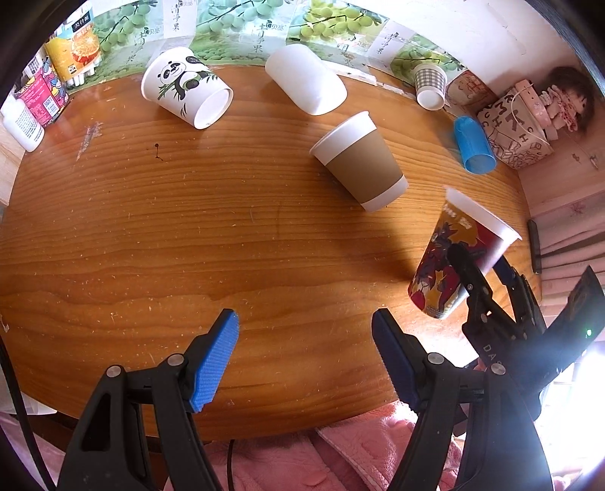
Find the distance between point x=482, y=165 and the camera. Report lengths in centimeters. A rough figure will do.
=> 32 cm.
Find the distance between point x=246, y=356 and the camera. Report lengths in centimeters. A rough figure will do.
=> 18 cm.
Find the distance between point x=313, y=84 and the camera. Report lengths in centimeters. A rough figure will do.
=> 20 cm.
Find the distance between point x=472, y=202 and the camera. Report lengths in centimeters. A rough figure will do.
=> 15 cm.
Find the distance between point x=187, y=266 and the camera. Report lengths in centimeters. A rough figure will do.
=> 18 cm.
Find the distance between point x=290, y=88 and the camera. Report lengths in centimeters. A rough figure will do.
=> 21 cm.
